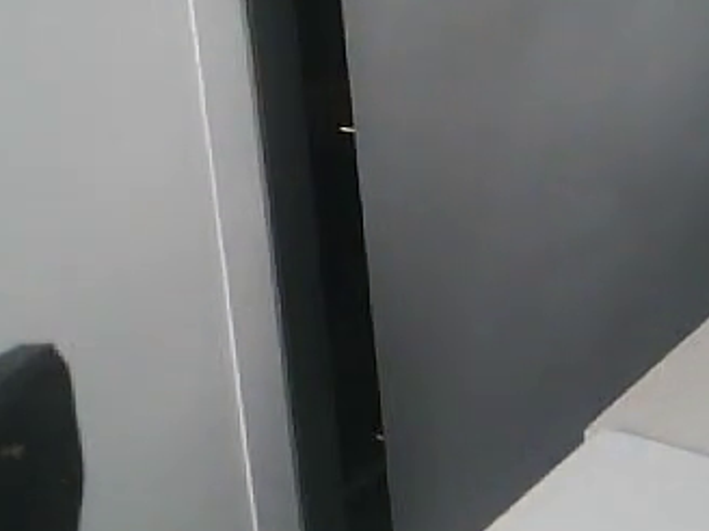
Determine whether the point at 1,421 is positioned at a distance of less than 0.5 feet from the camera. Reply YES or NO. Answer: YES
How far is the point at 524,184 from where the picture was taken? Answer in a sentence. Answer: From the lens, the point at 524,184 is about 4.0 feet away.
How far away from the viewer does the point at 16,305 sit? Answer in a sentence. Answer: The distance from the camera to the point at 16,305 is 2.7 feet.
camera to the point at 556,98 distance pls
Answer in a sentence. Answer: The point at 556,98 has a depth from the camera of 4.1 feet.
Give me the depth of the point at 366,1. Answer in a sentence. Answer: The image puts the point at 366,1 at a depth of 3.3 feet.
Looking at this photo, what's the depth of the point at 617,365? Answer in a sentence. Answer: The point at 617,365 has a depth from the camera of 4.7 feet.
